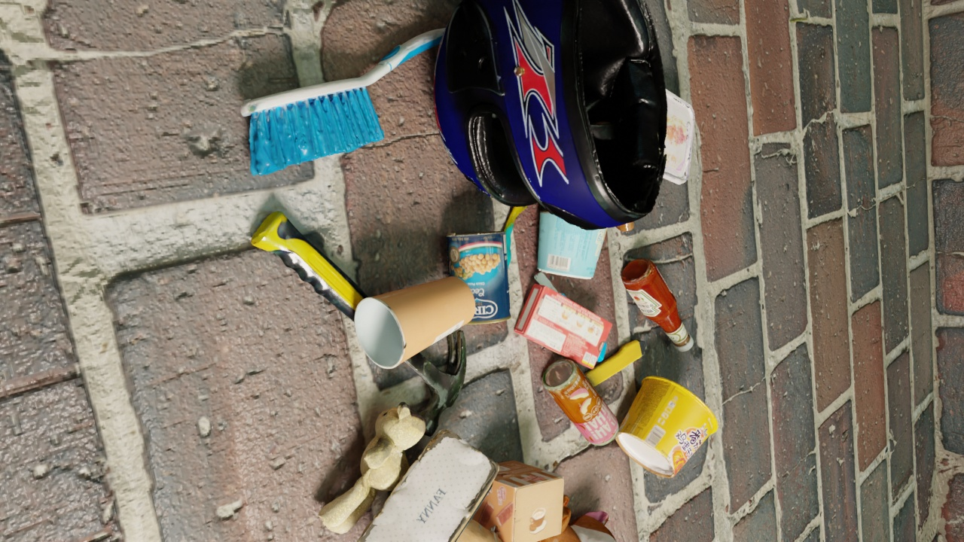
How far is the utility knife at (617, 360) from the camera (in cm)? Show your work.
Opposite edges: (588, 380), (640, 345)
True size parallel to the image plane ≈ 9.9 cm
Size in pixels = √((640 - 588)² + (380 - 345)²) = 63 px
Focal length ≈ 690 px
Distance = focal length · true size / size in pixels = 690 · 9.9 / 63 = 108.4 cm
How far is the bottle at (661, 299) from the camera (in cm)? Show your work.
Opposite edges: (631, 260), (684, 351)
True size parallel to the image plane ≈ 17.6 cm
Size in pixels = √((684 - 631)² + (351 - 260)²) = 105 px
Distance = focal length · true size / size in pixels = 690 · 17.6 / 105 = 115.7 cm
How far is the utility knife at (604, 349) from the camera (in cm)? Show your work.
Opposite edges: (539, 271), (604, 357)
True size parallel to the image plane ≈ 16.0 cm
Size in pixels = √((604 - 539)² + (357 - 271)²) = 108 px
Distance = focal length · true size / size in pixels = 690 · 16.0 / 108 = 102.2 cm
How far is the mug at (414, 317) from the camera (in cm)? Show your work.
Opposite edges: (356, 337), (475, 306)
True size parallel to the image plane ≈ 13.5 cm
Size in pixels = √((475 - 356)² + (337 - 306)²) = 123 px
Distance = focal length · true size / size in pixels = 690 · 13.5 / 123 = 75.7 cm
